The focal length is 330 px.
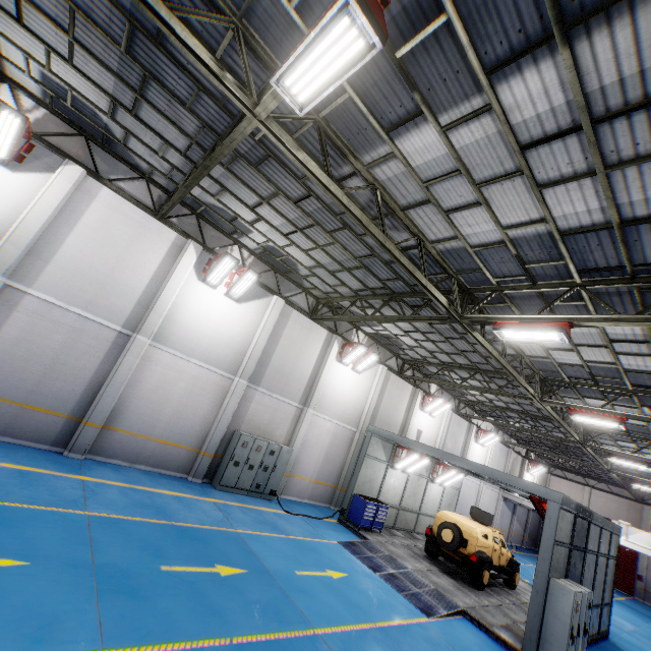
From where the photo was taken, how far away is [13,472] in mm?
7785

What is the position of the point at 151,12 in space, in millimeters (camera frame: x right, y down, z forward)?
(-2447, -4388, 4566)

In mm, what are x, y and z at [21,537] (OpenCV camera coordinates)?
(-5386, 3762, 5773)

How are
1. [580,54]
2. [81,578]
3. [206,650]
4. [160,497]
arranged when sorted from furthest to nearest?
[160,497], [81,578], [206,650], [580,54]

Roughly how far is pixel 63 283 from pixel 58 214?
2.07 m

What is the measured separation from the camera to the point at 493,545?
1386 centimetres

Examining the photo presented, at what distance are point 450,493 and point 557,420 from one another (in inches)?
328

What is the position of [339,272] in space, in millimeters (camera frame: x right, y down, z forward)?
(523, -2034, 12398)

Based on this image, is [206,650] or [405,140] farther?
[405,140]

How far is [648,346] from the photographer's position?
9.39m

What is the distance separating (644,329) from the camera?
28.3 feet

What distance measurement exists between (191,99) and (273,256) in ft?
21.7

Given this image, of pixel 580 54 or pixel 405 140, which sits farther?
pixel 405 140

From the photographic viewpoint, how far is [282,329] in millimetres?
14781

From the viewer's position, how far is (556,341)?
8016 millimetres

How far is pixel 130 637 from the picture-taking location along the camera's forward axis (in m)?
4.70

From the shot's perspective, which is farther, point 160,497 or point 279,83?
point 160,497

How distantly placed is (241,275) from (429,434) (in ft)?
55.9

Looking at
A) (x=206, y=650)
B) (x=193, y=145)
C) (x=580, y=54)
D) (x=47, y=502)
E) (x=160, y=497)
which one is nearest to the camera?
(x=580, y=54)

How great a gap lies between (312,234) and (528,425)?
23044 mm

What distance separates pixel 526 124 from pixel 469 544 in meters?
14.5

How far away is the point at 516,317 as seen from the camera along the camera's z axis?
8625 mm

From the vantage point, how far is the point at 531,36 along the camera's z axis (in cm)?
418
